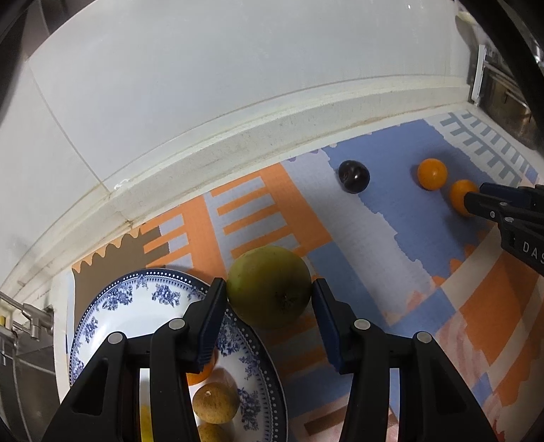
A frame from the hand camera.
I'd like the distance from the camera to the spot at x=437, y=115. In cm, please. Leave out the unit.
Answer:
24.8
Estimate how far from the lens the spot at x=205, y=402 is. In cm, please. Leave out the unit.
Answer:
8.7
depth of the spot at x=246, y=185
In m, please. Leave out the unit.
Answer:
0.214
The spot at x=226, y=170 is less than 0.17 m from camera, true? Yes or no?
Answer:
no
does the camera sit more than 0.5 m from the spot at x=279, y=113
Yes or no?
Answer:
no
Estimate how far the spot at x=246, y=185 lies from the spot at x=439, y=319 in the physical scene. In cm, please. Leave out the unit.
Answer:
20.6
